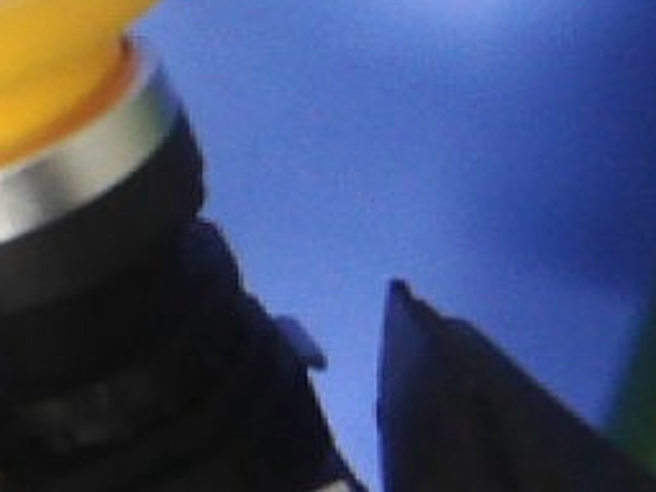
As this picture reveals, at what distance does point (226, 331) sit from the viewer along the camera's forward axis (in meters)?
0.12

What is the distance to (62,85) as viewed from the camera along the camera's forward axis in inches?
4.34

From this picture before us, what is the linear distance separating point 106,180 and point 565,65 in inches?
4.56

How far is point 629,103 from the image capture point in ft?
0.68

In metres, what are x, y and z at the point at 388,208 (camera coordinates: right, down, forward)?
(0.010, -0.006, 0.216)

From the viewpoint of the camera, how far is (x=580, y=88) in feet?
0.68

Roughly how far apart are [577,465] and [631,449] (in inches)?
3.04

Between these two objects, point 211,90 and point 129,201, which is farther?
point 211,90

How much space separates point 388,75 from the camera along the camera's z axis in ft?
0.68

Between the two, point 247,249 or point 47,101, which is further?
point 247,249

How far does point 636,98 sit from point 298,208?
57 millimetres

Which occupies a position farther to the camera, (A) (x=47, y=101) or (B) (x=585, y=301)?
(B) (x=585, y=301)

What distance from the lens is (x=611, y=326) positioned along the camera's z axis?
0.22 meters

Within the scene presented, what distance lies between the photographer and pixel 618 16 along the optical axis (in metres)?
0.20

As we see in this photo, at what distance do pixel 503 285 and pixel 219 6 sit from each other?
6.7 centimetres

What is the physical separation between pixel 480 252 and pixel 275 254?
0.04 meters

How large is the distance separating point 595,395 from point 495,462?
13.0 cm

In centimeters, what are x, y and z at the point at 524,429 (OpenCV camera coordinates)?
(1.5, 1.4, 10.2)

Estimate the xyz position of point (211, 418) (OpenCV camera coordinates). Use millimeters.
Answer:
(-10, 15, 114)

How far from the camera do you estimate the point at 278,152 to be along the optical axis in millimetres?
214

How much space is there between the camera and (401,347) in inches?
5.06
